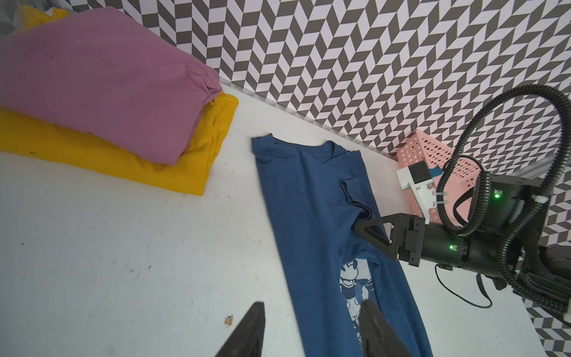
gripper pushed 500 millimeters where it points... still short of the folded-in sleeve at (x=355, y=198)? no
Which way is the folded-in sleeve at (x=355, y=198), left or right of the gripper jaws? right
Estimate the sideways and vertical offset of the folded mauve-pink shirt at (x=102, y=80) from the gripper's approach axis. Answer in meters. left 0.23, up 0.09
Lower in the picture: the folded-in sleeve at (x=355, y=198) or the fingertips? the fingertips
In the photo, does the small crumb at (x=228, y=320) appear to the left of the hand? yes
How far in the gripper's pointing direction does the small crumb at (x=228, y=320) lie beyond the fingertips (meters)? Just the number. 0.08
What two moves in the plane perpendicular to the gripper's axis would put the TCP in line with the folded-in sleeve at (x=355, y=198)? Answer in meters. right 0.12, down 0.12
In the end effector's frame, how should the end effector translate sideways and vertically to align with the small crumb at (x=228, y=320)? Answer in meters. left 0.08, down 0.15
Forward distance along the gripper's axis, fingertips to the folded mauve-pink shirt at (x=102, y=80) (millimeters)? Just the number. 194
